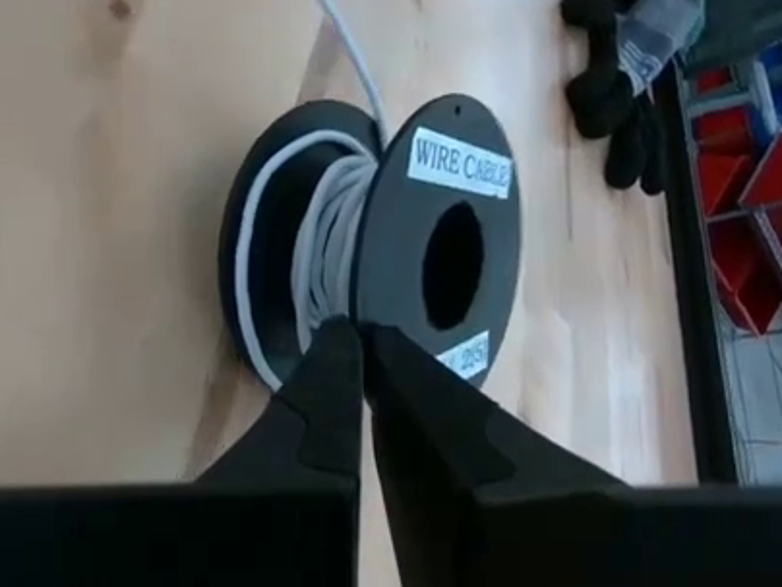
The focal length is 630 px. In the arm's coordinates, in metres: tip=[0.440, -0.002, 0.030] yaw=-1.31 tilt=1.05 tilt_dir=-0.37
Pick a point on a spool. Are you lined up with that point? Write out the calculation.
Spool: at (446, 303)
Going straight down, the gripper lands at: (255, 372)
Error right in the image ≈ 0.022 m
Error up in the image ≈ 0.013 m
Image right, in the arm's axes = (cos(yaw), sin(yaw)) = (cos(-1.31), sin(-1.31)) = (0.258, -0.966)
Image up, in the arm's axes = (-sin(yaw), cos(yaw)) = (0.966, 0.258)
Move = error right × image right + error up × image up = 0.022 × (0.258, -0.966) + 0.013 × (0.966, 0.258) = (0.018, -0.018) m
New position = tip + move = (0.440, -0.002) + (0.018, -0.018) = (0.458, -0.020) m
Distance to move = √(0.018² + (-0.018)²) = 0.025 m
Lined up (within 0.02 m)? 0.025 ≥ 0.02, so no
